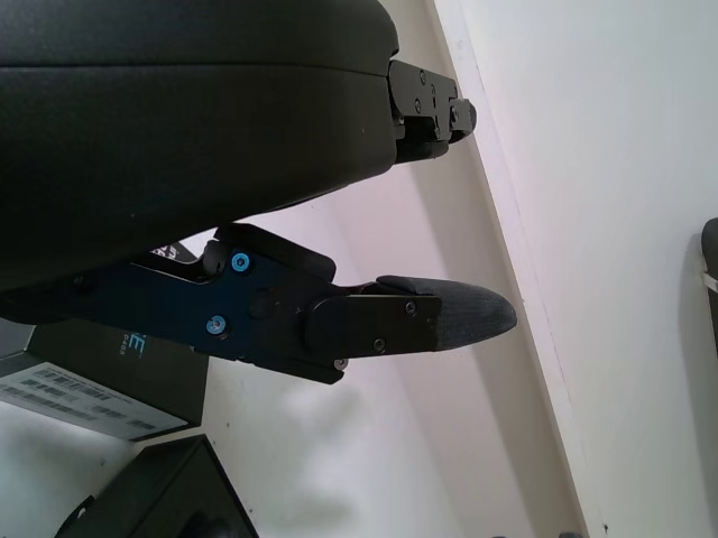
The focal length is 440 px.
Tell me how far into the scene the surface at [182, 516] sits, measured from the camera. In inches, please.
about 7 in
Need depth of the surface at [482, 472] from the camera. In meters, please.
about 0.65 m
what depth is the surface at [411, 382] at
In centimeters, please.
about 61 cm
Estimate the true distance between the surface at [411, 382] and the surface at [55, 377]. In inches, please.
about 20 in
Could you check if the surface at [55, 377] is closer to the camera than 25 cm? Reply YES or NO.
YES
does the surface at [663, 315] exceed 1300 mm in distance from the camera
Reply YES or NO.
NO
